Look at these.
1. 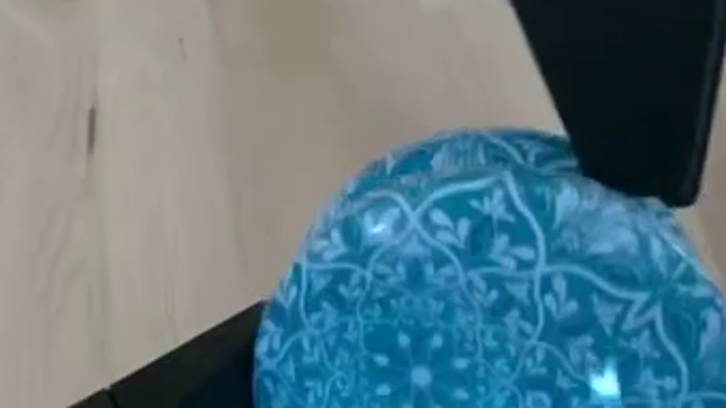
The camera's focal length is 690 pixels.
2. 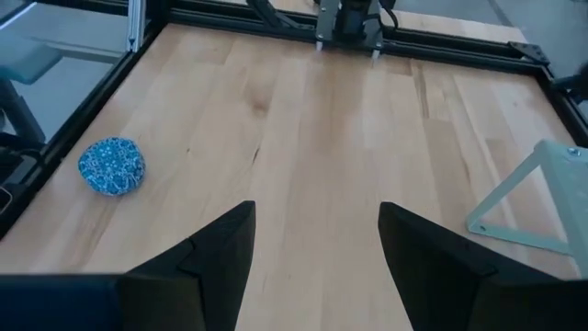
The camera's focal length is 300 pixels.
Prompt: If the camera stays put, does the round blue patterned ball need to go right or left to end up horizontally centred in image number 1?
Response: Left

